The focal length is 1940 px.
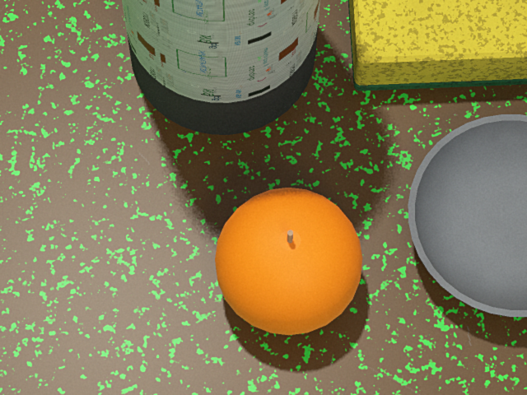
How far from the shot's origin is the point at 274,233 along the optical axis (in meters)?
0.825

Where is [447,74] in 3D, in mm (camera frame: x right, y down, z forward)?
(85, -57, 895)

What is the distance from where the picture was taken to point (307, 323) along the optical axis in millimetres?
834

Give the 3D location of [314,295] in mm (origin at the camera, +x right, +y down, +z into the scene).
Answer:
(22, 42, 825)

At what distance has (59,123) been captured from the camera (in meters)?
0.904

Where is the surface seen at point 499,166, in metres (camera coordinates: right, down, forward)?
(0.109, -0.014, 0.892)

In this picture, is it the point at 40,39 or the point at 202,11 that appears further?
the point at 40,39

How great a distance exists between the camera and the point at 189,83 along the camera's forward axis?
0.849m

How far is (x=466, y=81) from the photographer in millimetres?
906

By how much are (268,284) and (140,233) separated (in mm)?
90

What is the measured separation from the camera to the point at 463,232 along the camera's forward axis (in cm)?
88.3

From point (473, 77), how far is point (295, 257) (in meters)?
0.141

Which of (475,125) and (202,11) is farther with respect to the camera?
(475,125)

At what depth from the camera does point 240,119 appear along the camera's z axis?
0.887 m

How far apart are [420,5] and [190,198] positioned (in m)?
0.138

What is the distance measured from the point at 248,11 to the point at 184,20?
0.028 meters

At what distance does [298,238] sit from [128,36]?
0.125m

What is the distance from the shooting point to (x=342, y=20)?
3.026 feet

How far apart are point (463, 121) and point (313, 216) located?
0.114 meters

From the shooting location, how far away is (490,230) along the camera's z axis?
0.884 metres
